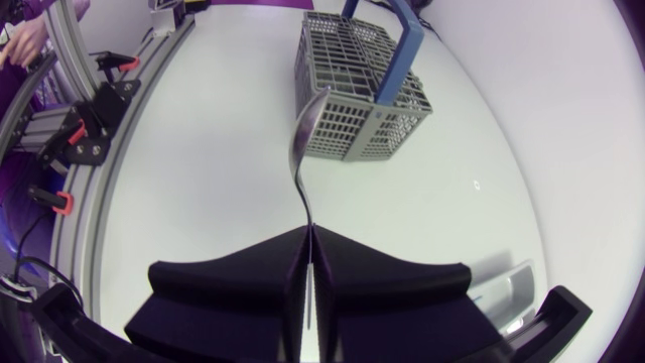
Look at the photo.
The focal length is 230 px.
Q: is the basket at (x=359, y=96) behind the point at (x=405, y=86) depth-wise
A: no
